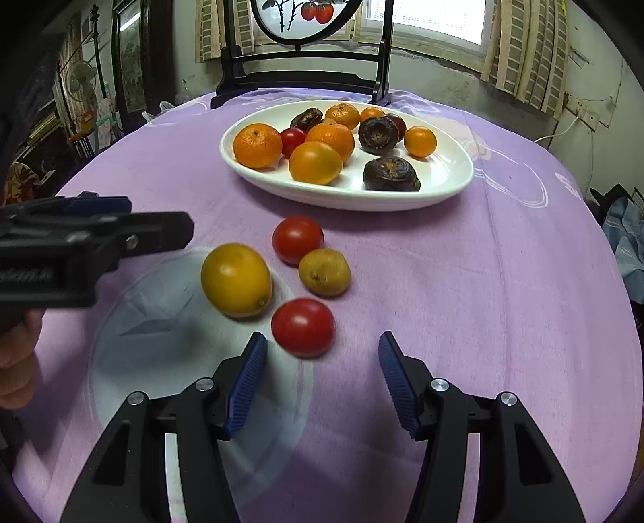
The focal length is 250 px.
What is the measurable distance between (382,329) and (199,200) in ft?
0.61

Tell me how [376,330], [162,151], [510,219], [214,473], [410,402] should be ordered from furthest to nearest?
[162,151], [510,219], [376,330], [410,402], [214,473]

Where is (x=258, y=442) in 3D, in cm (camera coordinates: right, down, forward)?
(-3.0, 7.9, 9.4)

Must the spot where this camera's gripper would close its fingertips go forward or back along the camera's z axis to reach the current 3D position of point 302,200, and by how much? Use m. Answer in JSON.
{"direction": "forward", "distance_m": 0.036}

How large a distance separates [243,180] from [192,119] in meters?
0.29

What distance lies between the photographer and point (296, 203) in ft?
0.63

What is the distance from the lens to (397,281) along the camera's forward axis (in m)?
0.15

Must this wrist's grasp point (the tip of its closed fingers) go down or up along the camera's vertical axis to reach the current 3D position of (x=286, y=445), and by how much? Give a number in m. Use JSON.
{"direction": "down", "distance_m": 0.043}

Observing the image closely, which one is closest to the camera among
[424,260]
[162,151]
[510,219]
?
[424,260]

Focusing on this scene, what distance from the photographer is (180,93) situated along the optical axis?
1054mm

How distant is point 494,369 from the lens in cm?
11.2

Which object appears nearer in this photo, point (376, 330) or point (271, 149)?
point (376, 330)

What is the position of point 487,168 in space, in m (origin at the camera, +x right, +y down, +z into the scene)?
(0.207, -0.134, 0.242)

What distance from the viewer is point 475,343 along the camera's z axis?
0.12 m

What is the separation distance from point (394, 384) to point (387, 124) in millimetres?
239

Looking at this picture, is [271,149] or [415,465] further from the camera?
[271,149]

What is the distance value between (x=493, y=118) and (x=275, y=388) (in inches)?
45.42

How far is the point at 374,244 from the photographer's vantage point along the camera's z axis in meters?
0.17

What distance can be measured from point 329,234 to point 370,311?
65 mm

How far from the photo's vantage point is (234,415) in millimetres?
65

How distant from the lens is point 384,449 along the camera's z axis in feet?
0.30

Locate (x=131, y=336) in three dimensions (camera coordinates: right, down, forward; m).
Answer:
(-0.123, 0.040, 0.120)

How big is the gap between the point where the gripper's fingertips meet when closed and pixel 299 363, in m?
0.02

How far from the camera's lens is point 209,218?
18.2 centimetres

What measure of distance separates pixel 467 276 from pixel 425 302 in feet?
0.14

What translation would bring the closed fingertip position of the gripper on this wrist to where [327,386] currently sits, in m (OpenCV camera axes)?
(0.001, 0.019, -0.017)

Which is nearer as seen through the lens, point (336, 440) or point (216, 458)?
point (216, 458)
